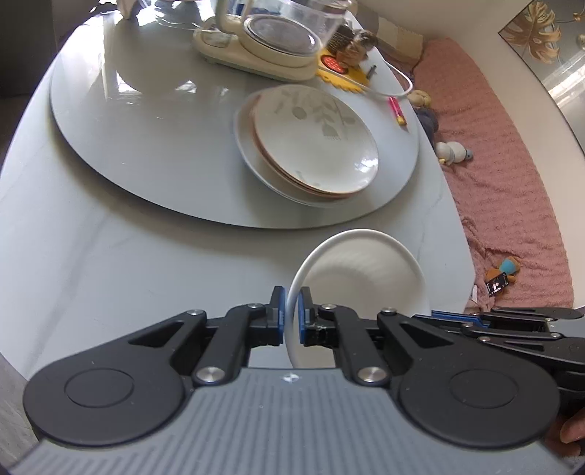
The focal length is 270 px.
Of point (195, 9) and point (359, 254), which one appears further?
point (195, 9)

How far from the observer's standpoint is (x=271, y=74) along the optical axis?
426 millimetres

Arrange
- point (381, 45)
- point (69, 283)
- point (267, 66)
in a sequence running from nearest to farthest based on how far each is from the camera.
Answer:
point (69, 283) < point (267, 66) < point (381, 45)

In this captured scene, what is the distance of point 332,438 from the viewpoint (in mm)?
41

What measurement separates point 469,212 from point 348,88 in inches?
44.74

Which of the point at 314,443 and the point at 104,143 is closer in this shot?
the point at 314,443

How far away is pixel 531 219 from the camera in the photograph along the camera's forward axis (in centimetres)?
105.5

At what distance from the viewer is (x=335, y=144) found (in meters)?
0.395

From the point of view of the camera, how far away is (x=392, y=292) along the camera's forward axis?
0.646 feet

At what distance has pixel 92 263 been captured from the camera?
0.813 ft

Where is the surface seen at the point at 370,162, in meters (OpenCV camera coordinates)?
(0.109, -0.099, 0.374)

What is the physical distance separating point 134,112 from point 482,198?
1581mm

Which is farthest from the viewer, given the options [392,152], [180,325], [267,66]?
[392,152]

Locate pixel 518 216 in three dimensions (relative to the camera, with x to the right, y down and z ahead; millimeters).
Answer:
(1198, -87, 1108)

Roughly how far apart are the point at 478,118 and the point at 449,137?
0.780ft

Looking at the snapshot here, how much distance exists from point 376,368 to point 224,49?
48.6 cm

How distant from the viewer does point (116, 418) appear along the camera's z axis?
0.127 ft

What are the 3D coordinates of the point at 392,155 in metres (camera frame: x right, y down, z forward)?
(0.190, -0.147, 0.491)

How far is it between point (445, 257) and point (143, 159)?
53.6 centimetres

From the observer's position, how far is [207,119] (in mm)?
353

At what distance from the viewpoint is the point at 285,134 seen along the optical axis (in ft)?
1.191

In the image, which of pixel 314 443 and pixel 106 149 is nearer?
pixel 314 443

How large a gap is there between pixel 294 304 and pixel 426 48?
2.226 m
